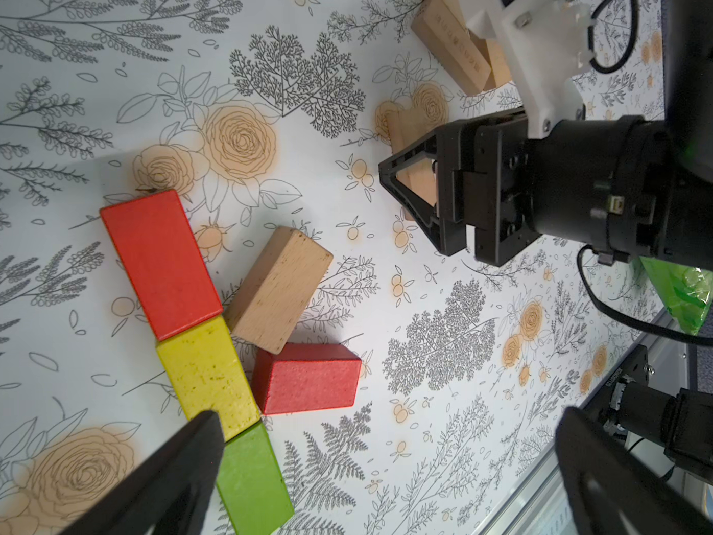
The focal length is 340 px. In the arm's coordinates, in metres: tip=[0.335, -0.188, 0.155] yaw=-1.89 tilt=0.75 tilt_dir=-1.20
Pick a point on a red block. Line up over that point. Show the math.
Red block: pixel (160, 266)
Going straight down, the gripper lands at: (266, 329)
Offset right in the picture ≈ -0.046 m
Offset up in the picture ≈ 0.035 m
Picture right, in the arm's axes = (cos(yaw), sin(yaw)) = (cos(-1.89), sin(-1.89)) = (-0.314, -0.949)
Picture up, in the arm's axes = (-sin(yaw), cos(yaw)) = (0.949, -0.314)
Move = offset right * picture right + offset up * picture up = -0.046 * (-0.314, -0.949) + 0.035 * (0.949, -0.314) = (0.048, 0.033) m
New position = tip + move = (0.335, -0.188) + (0.048, 0.033) = (0.383, -0.155) m
Distance to move = sqrt(0.048^2 + 0.033^2) = 0.058 m
Already lined up (within 0.02 m)? 0.058 >= 0.02, so no
